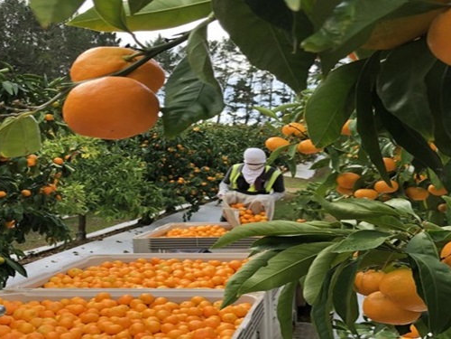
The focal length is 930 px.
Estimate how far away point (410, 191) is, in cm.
302.6
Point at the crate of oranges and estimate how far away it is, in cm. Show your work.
Position in the image: (139, 271)
Opposite edges: (7, 287), (245, 260)
Size in the image = √((245 − 7)² + (287 − 260)²) = 240 px
True size ≈ 108.9 cm
Distance from the camera = focal length × true size / size in the image = 930 × 108.9 / 240 = 422.0 cm
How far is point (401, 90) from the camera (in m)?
1.808
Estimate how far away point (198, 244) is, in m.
4.958
